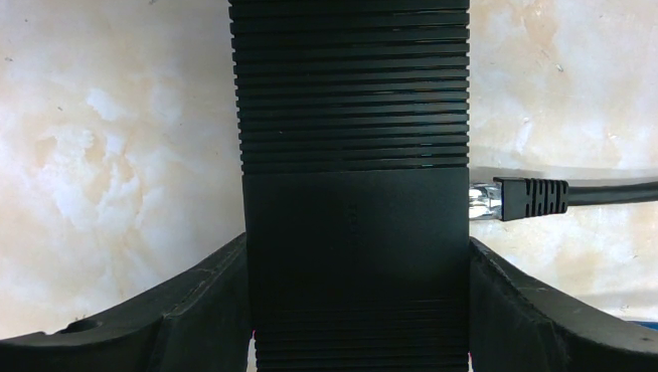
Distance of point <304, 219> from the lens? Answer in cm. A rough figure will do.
12 centimeters

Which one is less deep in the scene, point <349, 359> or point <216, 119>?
Point <349, 359>

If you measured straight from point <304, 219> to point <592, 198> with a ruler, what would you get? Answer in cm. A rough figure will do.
10 centimeters

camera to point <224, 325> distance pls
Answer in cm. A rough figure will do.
11 centimeters

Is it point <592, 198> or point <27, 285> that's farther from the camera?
Point <27, 285>

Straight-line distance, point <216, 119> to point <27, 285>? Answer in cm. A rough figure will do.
10 centimeters

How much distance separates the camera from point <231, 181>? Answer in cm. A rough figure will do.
15 centimeters

